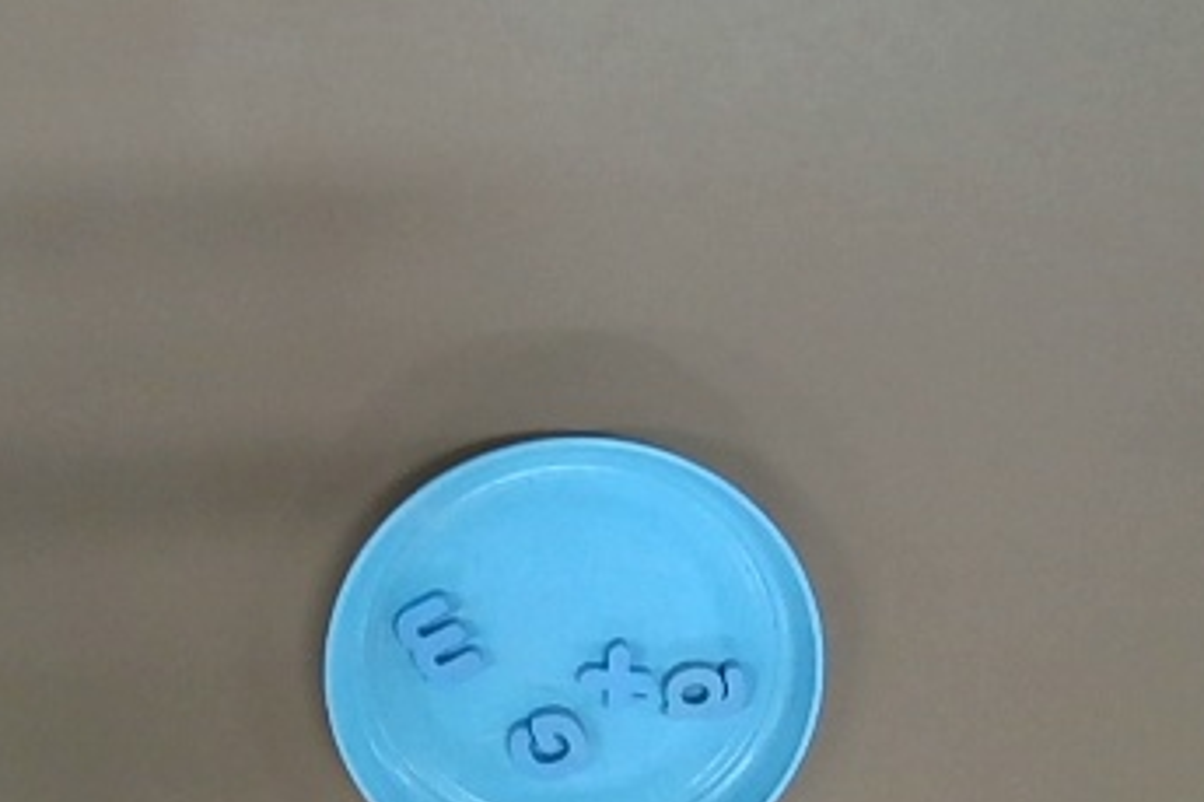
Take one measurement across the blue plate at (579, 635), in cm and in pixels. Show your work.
Physical size ≈ 19.4 cm
Opposite edges: (327, 667), (820, 667)
Size in the image = 820 − 327 = 493 px
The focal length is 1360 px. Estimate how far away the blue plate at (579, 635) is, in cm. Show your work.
Distance from the camera = focal length × physical size / size in the image = 1360 × 19.4 / 493 = 53.5 cm
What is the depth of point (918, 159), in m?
0.510
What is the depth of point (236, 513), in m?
0.537
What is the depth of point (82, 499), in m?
0.535
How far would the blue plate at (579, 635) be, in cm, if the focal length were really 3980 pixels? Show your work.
Distance from the camera = focal length × physical size / size in the image = 3980 × 19.4 / 493 = 156.6 cm
